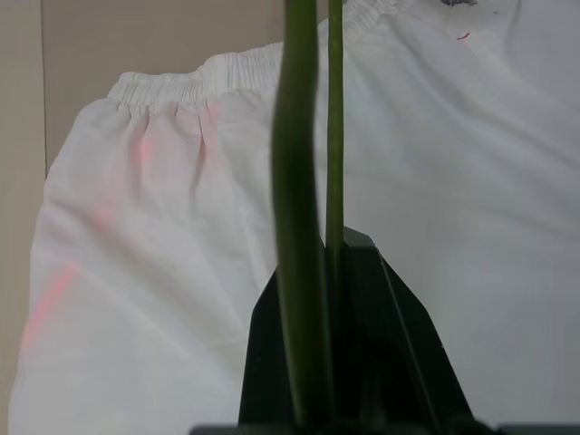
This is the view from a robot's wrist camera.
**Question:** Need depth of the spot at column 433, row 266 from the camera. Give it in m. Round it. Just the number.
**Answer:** 0.17

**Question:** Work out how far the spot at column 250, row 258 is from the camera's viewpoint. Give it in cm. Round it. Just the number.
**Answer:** 19

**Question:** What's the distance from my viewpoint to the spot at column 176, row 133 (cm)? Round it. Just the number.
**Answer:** 24

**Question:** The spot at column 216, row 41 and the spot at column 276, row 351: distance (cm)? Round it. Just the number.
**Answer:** 26

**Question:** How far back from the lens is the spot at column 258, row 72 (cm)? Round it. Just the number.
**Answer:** 23

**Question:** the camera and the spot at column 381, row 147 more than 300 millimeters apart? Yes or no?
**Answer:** no

